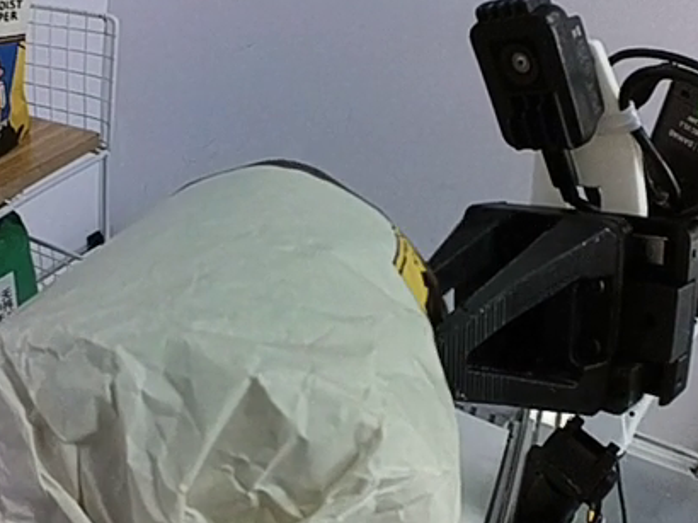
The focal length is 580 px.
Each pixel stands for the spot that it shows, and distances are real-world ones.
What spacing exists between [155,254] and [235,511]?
0.044m

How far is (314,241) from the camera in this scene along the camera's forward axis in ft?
0.340

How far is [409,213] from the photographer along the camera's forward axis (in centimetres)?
73.7

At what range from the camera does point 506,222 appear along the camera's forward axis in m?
0.205

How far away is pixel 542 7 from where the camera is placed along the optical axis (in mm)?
166

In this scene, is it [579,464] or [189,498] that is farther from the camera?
[579,464]

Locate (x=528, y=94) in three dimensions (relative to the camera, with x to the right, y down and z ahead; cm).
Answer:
(6.1, -5.6, 18.5)

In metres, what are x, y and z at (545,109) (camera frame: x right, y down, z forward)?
(0.066, -0.050, 0.183)

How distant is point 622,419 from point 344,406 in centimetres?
53.0

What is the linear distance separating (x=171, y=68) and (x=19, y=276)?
0.573 metres

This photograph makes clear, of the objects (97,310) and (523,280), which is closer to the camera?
(97,310)

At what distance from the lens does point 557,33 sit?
0.546 feet

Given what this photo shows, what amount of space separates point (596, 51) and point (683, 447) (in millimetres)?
759

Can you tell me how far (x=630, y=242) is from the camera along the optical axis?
0.181m

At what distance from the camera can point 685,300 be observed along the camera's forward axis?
17.2 cm

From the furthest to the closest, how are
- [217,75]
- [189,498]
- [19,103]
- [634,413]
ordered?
[217,75], [634,413], [19,103], [189,498]

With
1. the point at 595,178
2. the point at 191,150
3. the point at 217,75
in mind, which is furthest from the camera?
the point at 191,150

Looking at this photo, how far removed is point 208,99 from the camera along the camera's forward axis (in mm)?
772

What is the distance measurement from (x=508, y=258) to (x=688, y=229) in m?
0.067

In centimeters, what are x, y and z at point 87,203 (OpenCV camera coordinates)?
(-44.1, -9.6, 91.0)

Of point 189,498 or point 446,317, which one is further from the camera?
point 446,317

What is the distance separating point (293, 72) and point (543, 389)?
619mm

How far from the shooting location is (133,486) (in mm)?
65
